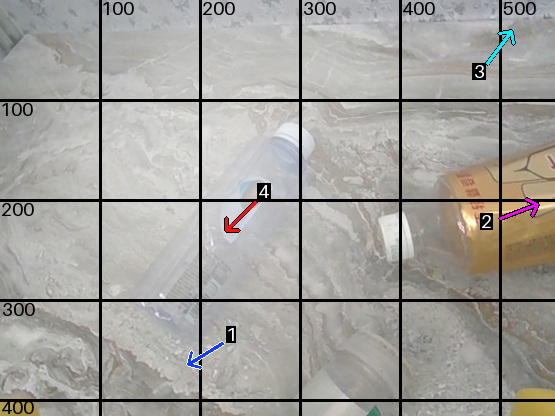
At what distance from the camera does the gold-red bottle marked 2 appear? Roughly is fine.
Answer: approx. 26 centimeters
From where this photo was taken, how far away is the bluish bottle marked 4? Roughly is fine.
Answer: approx. 33 centimeters
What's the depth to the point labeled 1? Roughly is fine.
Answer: approx. 32 centimeters
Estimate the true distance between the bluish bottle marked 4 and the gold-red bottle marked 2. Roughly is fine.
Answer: approx. 19 centimeters
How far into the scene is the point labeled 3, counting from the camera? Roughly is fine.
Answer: approx. 44 centimeters
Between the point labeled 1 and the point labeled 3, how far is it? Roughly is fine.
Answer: approx. 40 centimeters
